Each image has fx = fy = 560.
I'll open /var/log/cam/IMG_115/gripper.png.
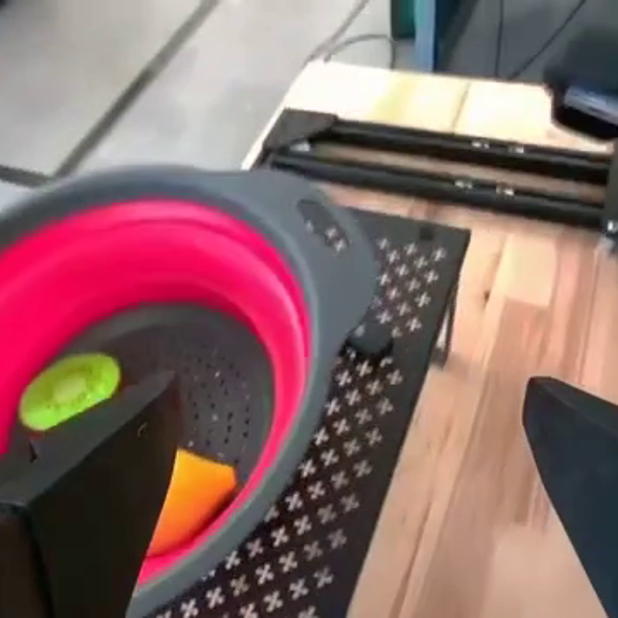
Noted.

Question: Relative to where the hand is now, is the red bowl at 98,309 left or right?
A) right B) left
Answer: B) left

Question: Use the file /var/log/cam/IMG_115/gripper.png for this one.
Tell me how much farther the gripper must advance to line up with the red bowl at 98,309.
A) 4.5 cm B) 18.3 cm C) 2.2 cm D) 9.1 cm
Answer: B) 18.3 cm

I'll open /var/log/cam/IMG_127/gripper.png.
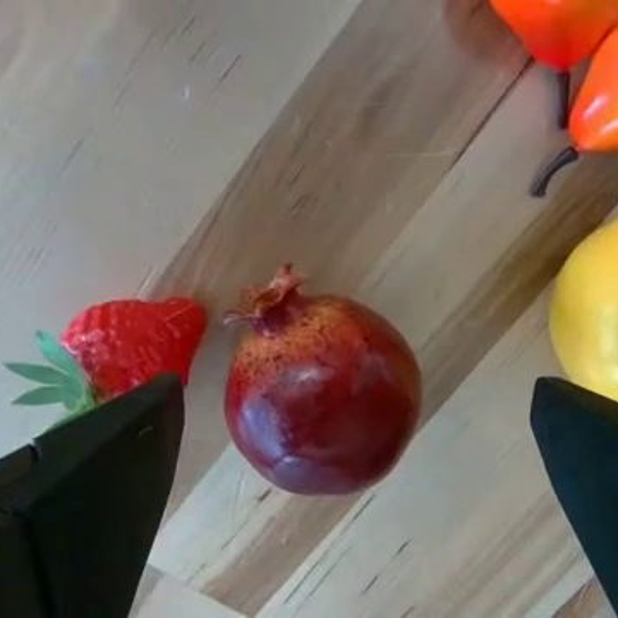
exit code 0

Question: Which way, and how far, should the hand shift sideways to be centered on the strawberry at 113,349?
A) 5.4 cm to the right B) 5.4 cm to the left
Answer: B) 5.4 cm to the left

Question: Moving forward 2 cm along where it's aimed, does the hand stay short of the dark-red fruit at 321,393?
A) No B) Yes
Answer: A) No

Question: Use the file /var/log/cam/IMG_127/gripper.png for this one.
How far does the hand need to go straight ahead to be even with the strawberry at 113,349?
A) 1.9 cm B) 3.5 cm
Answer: A) 1.9 cm

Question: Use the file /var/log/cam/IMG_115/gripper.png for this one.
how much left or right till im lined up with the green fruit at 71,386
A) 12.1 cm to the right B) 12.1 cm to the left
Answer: B) 12.1 cm to the left

